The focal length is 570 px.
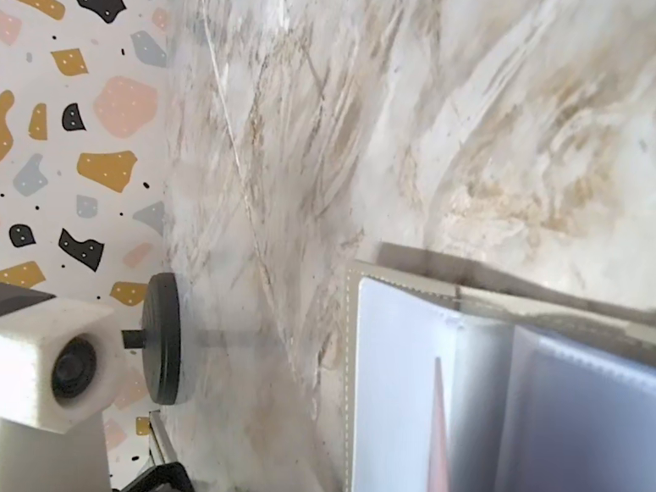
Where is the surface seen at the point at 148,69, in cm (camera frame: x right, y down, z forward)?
(-17.8, -16.7, 68.4)

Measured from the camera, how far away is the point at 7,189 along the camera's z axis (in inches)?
25.49

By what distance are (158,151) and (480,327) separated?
2.050ft

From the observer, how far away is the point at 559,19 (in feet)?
0.365

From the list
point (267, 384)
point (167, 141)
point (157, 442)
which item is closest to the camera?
point (267, 384)

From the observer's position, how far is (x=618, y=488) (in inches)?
3.01

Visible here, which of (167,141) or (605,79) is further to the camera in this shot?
(167,141)

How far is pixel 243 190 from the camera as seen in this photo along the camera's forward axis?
0.332m

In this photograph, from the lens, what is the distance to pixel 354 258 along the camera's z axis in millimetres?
193

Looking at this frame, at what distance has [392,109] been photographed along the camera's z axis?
17.5cm

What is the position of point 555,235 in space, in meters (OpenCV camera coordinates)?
(0.044, -0.002, 0.106)

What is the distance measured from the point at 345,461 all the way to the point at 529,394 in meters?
0.107

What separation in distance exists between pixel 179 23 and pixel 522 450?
1.716 feet

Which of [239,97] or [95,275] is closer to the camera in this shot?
[239,97]

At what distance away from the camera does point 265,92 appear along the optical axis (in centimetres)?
29.9

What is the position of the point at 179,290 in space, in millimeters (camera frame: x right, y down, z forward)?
(-124, 41, 532)

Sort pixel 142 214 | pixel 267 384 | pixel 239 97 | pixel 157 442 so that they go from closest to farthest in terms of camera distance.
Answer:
pixel 267 384, pixel 239 97, pixel 157 442, pixel 142 214

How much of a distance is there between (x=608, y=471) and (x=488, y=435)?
0.030 m

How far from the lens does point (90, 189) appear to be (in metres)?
0.670

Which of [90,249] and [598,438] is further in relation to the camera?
[90,249]

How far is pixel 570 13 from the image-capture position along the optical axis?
108 mm

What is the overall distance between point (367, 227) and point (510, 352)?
0.086 meters

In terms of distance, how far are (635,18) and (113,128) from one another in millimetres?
643
